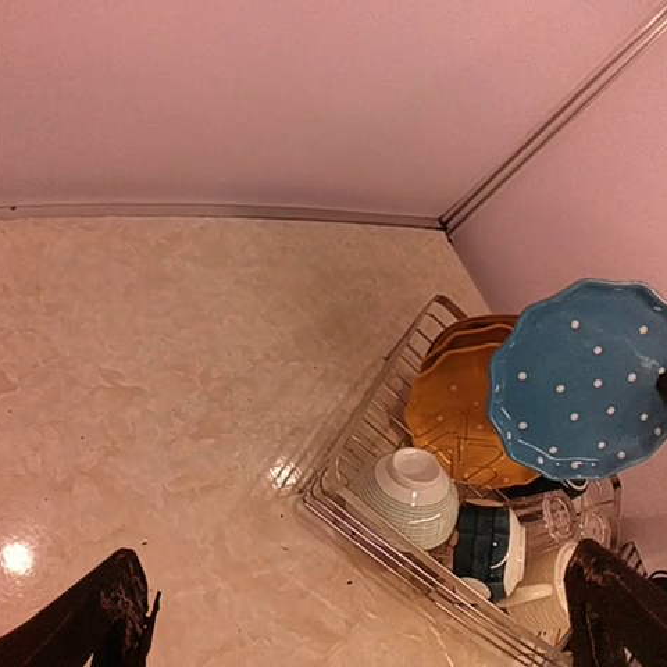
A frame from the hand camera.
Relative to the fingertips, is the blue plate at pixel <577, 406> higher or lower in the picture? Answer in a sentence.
The blue plate at pixel <577, 406> is higher in the picture.
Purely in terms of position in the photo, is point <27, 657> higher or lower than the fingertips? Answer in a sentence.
Point <27, 657> is lower in the photo.
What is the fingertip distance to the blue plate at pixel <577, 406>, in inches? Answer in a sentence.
That's about 14.3 inches.
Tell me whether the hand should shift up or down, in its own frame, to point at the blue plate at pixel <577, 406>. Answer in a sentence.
The gripper should go down.
